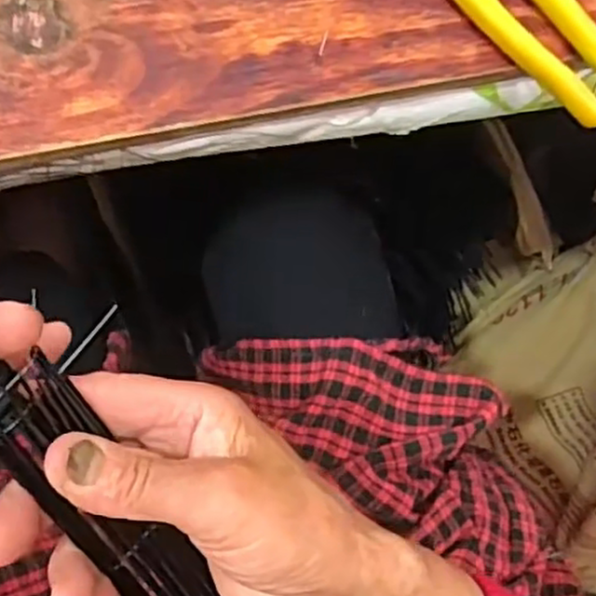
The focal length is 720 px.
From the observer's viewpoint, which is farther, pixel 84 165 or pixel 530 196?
pixel 530 196

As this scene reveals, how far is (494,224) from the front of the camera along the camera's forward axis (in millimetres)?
1100

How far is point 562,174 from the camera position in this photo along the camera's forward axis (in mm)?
1136

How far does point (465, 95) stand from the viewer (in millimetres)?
382

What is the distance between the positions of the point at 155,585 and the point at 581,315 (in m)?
0.755

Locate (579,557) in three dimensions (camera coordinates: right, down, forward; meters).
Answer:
(0.374, 0.345, 0.920)

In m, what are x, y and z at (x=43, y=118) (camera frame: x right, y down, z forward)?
(-0.114, -0.079, 0.330)

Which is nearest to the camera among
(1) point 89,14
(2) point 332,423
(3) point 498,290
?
(1) point 89,14

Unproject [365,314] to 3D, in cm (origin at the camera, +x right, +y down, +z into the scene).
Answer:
(9.5, 2.6, 100.5)

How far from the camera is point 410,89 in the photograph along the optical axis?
355 mm

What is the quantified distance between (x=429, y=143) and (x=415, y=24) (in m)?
0.580

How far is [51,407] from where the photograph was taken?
237 millimetres

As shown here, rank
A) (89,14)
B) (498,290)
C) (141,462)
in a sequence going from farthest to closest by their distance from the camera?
(498,290) → (89,14) → (141,462)

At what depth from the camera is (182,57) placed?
343 millimetres

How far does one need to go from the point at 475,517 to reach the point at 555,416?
0.551m

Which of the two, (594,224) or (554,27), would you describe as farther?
(594,224)

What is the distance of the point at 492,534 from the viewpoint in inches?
16.78

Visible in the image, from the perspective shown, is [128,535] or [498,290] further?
[498,290]

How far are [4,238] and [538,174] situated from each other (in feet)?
2.683

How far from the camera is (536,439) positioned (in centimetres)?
95.6

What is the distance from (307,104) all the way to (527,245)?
69.1 cm

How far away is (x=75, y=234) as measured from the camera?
3.380 ft

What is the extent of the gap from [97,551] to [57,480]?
3.9 cm
